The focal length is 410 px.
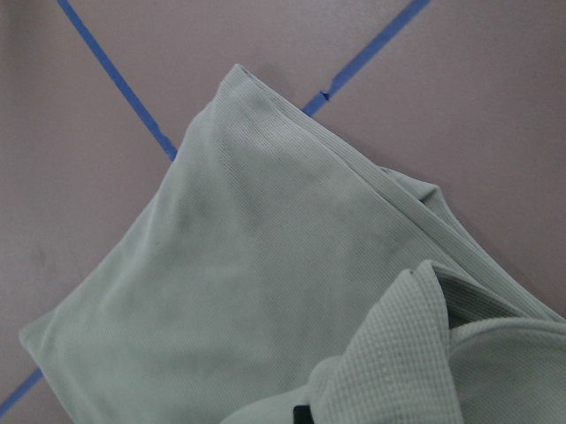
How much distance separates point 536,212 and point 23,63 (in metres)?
0.498

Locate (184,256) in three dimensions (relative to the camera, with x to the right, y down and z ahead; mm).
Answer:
(-82, 38, 334)

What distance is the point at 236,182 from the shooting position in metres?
0.323

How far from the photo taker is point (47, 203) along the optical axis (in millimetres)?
400

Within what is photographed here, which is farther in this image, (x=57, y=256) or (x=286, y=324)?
(x=57, y=256)

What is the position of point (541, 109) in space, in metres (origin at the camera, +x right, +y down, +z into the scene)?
(0.160, -0.063, 0.254)

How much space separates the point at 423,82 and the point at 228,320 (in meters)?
0.224

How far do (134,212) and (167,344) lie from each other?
116 mm

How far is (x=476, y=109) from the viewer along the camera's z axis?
0.267m

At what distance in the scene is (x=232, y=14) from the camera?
0.345 meters

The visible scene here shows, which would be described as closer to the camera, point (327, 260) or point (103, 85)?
point (327, 260)

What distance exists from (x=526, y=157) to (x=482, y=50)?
0.252 feet

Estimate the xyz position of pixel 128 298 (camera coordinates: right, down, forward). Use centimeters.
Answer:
(-13.3, 7.5, 34.9)

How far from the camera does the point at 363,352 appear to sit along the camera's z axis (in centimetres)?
15.9

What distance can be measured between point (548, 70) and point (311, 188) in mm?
168

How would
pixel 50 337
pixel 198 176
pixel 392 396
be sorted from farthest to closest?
pixel 50 337, pixel 198 176, pixel 392 396

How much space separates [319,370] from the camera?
6.94 inches

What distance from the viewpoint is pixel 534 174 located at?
252 millimetres

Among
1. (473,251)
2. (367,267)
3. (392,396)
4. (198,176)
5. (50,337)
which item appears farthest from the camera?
(50,337)

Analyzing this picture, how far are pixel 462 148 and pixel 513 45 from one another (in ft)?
0.240

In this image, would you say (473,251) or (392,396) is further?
(473,251)

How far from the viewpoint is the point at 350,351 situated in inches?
6.37

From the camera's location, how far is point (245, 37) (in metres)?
0.337
